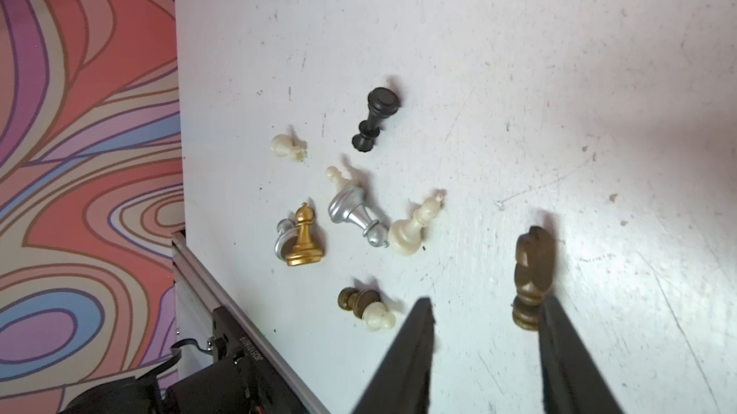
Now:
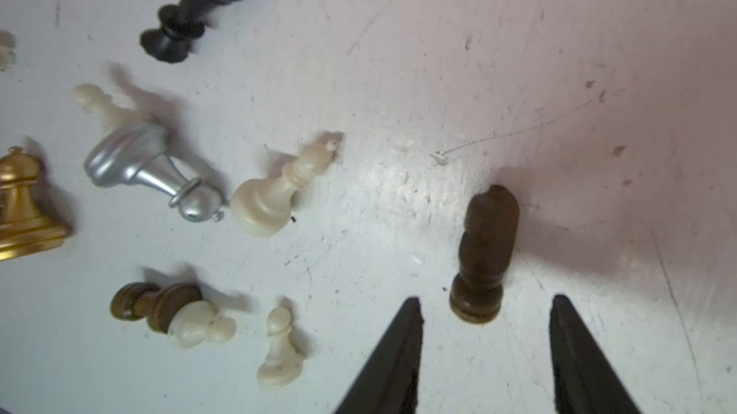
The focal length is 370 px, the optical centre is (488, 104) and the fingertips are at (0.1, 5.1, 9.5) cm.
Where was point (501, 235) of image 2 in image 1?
[543, 264]
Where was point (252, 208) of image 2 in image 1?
[398, 237]
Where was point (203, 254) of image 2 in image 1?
[381, 271]
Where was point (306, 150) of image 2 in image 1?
[426, 201]
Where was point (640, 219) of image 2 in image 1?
[639, 254]
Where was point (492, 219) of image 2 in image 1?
[535, 252]
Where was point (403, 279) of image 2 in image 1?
[485, 295]
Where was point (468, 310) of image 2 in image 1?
[526, 321]
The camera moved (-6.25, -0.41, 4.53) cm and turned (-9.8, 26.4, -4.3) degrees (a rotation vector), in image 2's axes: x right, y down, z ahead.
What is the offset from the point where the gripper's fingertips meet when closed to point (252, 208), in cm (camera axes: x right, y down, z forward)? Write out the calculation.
Same point in image 1: (398, 237)
Lens distortion: small
Without the rotation = (398, 237) rotated by (9.8, -26.4, 4.3) degrees = (178, 178)
Parallax in x = 178 - 252 = -74 px
Pixels from centre = 178 - 488 = -310 px
Depth = (focal length × move right - pixels from centre × move ahead) / parallax = (370 × (-6.25) - (-310) × 4.53) / (-74) = (-2312.5 - (-1404.3)) / (-74) = -908.2 / (-74) = 12.3 cm
Right of the camera ≈ -7.8 cm
Down from the camera ≈ 3.2 cm
Offset = (right, down, depth) - fingertips = (-7.8, 3.2, 12.3) - (0.1, 5.1, 9.5) = (-7.9, -1.9, 2.8) cm
Between the fingers? no
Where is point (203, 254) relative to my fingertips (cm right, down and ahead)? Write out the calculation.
Same point in image 1: (381, 271)
Lens distortion: small
Without the rotation = (381, 271) rotated by (9.8, -26.4, 4.3) degrees = (152, 218)
Parallax in x = 152 - 203 = -51 px
Pixels from centre = 152 - 488 = -336 px
Depth = (focal length × move right - pixels from centre × move ahead) / parallax = (370 × (-6.25) - (-336) × 4.53) / (-51) = (-2312.5 - (-1522.08)) / (-51) = -790.42 / (-51) = 15.5 cm
Right of the camera ≈ -11.9 cm
Down from the camera ≈ 5.9 cm
Offset = (right, down, depth) - fingertips = (-11.9, 5.9, 15.5) - (0.1, 5.1, 9.5) = (-12.0, 0.8, 6.0) cm
Between the fingers? no
